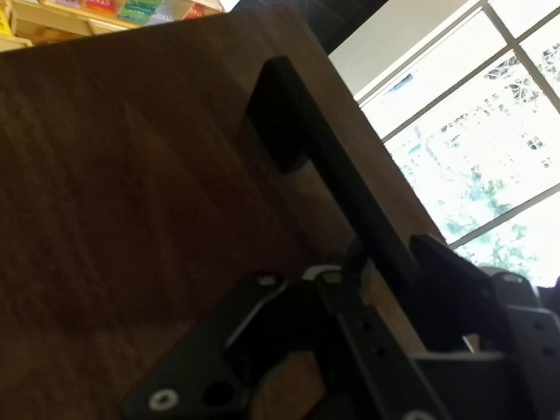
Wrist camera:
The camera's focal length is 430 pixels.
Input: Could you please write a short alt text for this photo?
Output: A black gripper reaches toward a bar handle on a dark wooden panel near a bright window.
Input: Estimate the distance from the camera to the spot at pixel (527,64). Round it.
Output: 8 feet
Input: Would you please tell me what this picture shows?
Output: It shows a close, tilted view of a black gripper by a dark handle on a brown wooden panel, with a paned window on the right and colourful items at the top left.
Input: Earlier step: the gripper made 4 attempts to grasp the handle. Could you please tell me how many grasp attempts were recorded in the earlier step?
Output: 4 attempts
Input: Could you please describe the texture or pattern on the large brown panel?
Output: It has a dark brown wood-grain look with faint streaks.
Input: I want to know how far the spot at pixel (436,140) is from the camera. Round it.
Output: 10 feet
Input: How far do you reckon the spot at pixel (68,26) is from the black bar handle @ (336,175)? Round it.
Output: 3 feet
